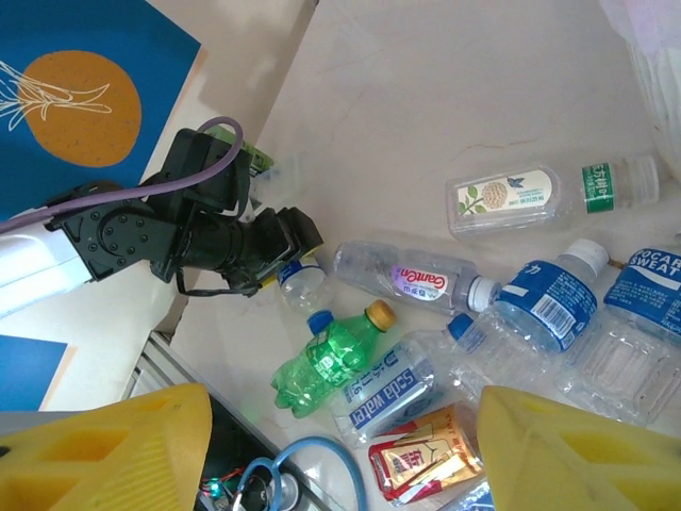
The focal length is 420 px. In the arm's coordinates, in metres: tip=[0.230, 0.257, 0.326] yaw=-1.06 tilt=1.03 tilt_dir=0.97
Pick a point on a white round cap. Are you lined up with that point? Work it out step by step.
White round cap: at (585, 249)
Going straight down, the gripper lands at: (580, 426)
Offset right in the image: about 0.034 m
Offset up in the image: about 0.131 m
Image right, in the arm's axes = (cos(yaw), sin(yaw)) = (cos(-1.06), sin(-1.06)) = (0.489, -0.872)
Image up, in the arm's axes = (-sin(yaw), cos(yaw)) = (0.872, 0.489)
Move = offset right * image right + offset up * image up = 0.034 * (0.489, -0.872) + 0.131 * (0.872, 0.489) = (0.131, 0.034) m
Target = tip + move = (0.230, 0.257) + (0.131, 0.034) = (0.361, 0.291) m
Length of the move = sqrt(0.131^2 + 0.034^2) = 0.135 m
Lined up (within 0.02 m)? 0.135 >= 0.02, so no
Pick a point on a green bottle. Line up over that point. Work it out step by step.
Green bottle: at (338, 351)
Going straight down, the gripper lands at: (580, 426)
Offset right in the image: about -0.197 m
Offset up in the image: about 0.072 m
Image right, in the arm's axes = (cos(yaw), sin(yaw)) = (cos(-1.06), sin(-1.06)) = (0.489, -0.872)
Image up, in the arm's axes = (-sin(yaw), cos(yaw)) = (0.872, 0.489)
Move = offset right * image right + offset up * image up = -0.197 * (0.489, -0.872) + 0.072 * (0.872, 0.489) = (-0.034, 0.207) m
Target = tip + move = (0.230, 0.257) + (-0.034, 0.207) = (0.196, 0.464) m
Length of the move = sqrt((-0.034)^2 + 0.207^2) = 0.210 m
Lined up before the move (within 0.02 m)? 0.210 >= 0.02, so no
